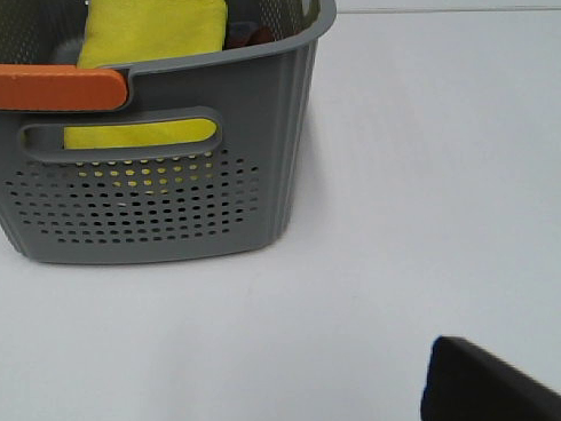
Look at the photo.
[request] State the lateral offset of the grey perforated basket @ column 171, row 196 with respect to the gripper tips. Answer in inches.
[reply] 0.6 inches left
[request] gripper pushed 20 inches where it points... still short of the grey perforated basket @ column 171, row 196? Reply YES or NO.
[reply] NO
